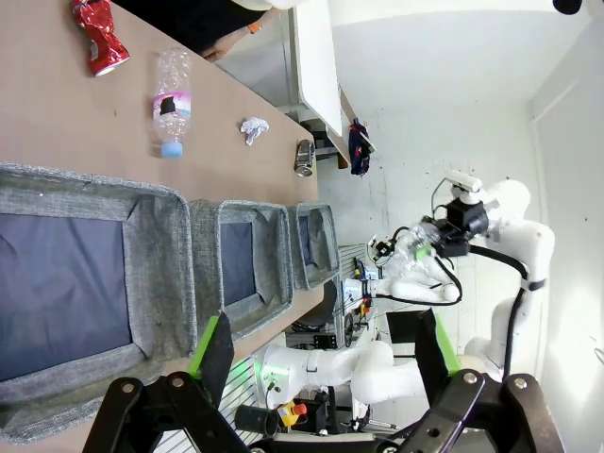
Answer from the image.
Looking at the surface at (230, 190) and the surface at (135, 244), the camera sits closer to the surface at (135, 244).
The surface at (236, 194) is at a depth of 68.9 centimetres.
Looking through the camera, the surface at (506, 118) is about 334.8 centimetres away.
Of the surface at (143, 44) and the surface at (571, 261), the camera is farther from the surface at (571, 261).
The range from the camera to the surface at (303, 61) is 118.5 centimetres.
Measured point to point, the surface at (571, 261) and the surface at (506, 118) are 179.8 centimetres apart.
